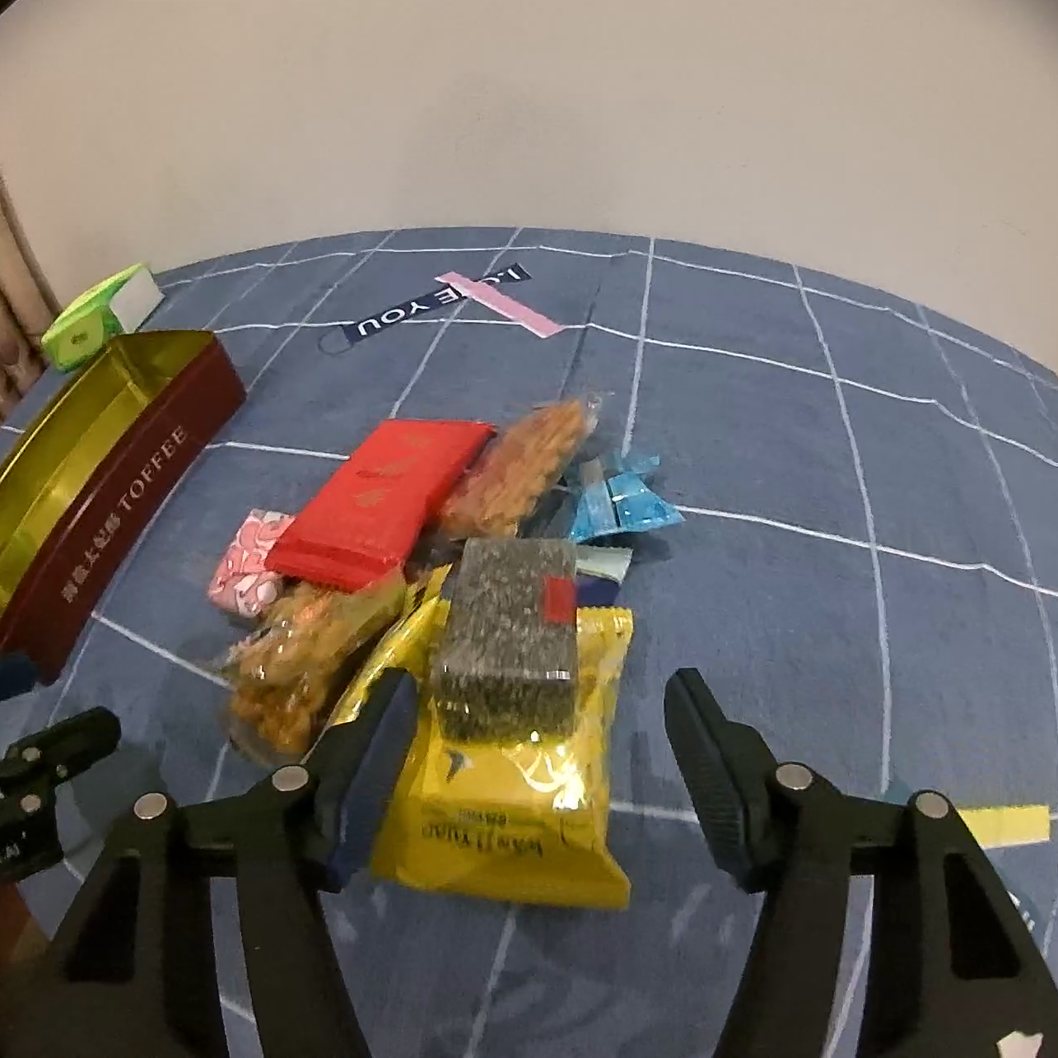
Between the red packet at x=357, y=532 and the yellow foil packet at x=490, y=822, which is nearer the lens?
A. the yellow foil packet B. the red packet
A
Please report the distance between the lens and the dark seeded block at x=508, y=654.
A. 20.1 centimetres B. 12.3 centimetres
B
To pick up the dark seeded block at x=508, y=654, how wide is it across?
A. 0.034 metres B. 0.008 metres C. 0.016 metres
A
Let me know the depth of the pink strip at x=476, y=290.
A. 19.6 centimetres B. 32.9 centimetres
B
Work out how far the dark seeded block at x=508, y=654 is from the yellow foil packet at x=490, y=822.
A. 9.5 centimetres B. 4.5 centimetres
B
